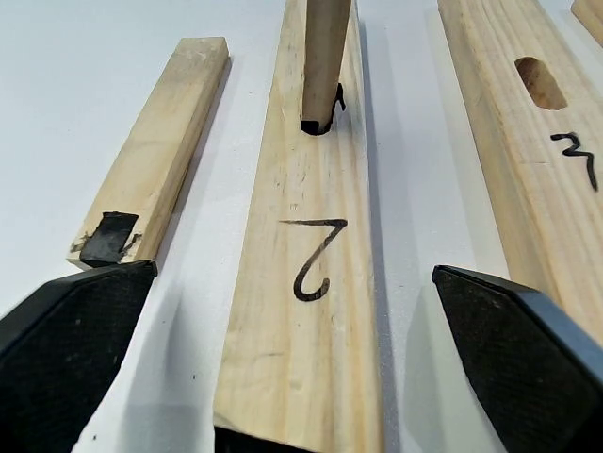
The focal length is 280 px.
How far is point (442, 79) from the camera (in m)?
0.163
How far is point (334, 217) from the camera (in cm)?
9.9
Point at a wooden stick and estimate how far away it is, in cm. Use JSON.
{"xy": [122, 230], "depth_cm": 10.9}
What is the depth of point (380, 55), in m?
0.178
